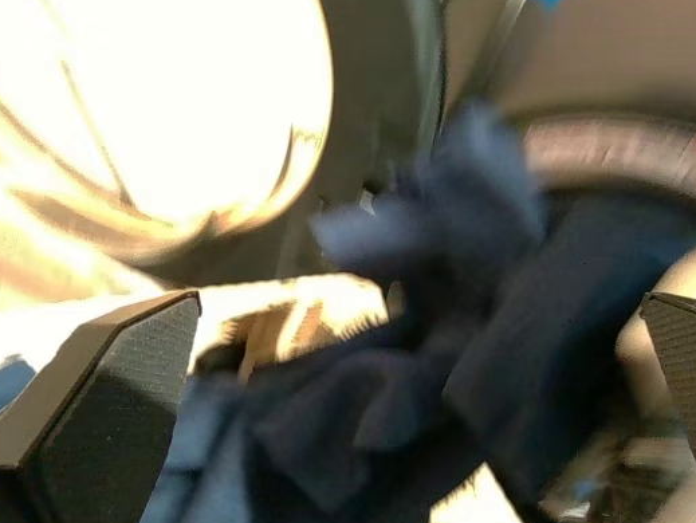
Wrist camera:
Distance of pixel <154, 427> from camera < 4 cm? No.
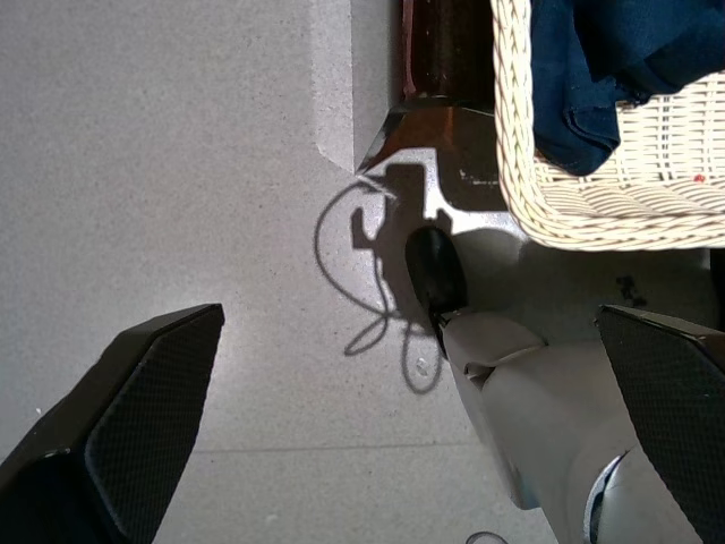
Distance of pixel <235, 475> from camera < 100 cm? Yes.
